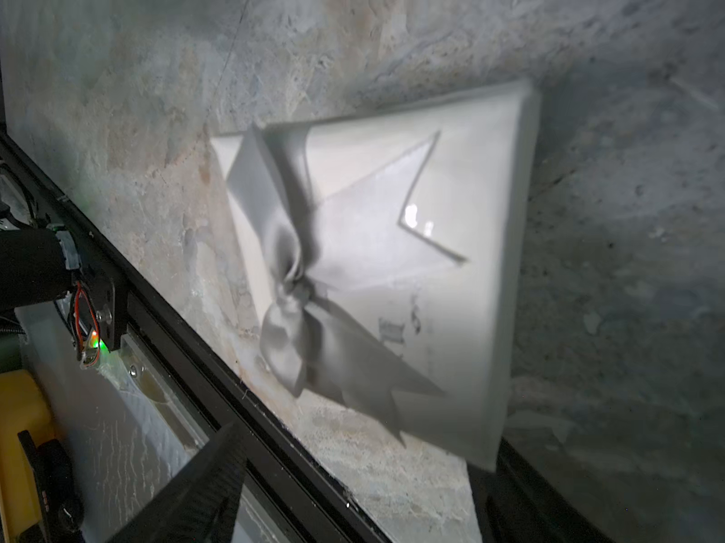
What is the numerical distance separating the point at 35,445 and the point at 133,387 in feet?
1.057

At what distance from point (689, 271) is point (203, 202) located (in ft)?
0.646

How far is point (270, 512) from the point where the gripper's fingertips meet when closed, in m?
0.119

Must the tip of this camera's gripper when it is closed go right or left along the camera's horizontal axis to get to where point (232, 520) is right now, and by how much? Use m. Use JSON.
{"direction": "left", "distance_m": 0.034}

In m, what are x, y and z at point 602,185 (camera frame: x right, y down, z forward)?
(0.061, -0.021, 0.081)

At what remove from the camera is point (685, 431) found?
0.080m

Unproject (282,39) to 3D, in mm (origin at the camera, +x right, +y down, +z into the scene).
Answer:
(-34, -92, 127)

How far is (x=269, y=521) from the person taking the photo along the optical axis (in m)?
0.172

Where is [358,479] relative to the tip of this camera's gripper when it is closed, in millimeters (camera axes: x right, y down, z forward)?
(2, 37, 42)

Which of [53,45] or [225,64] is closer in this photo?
[225,64]

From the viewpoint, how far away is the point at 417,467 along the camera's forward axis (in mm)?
121

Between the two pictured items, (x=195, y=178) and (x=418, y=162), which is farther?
(x=195, y=178)

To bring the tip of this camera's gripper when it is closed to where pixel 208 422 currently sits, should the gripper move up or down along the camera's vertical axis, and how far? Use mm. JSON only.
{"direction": "down", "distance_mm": 43}

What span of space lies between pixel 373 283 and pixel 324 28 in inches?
4.07

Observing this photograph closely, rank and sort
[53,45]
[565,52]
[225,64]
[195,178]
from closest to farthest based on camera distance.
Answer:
[565,52] < [225,64] < [195,178] < [53,45]

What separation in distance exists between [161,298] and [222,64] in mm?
152

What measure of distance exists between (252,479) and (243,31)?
0.222 metres

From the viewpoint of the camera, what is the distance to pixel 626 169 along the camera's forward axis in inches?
3.09

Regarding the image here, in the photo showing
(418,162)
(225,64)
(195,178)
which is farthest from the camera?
(195,178)

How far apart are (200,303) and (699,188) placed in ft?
0.703

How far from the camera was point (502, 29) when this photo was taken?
87 millimetres

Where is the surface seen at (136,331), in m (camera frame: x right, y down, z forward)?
(-0.187, 0.046, 0.243)

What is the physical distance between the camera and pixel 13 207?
1.213 ft

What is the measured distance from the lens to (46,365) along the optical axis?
15.77 inches

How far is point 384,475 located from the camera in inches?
5.12

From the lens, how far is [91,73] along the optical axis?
8.87 inches

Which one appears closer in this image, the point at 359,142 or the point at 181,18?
the point at 359,142
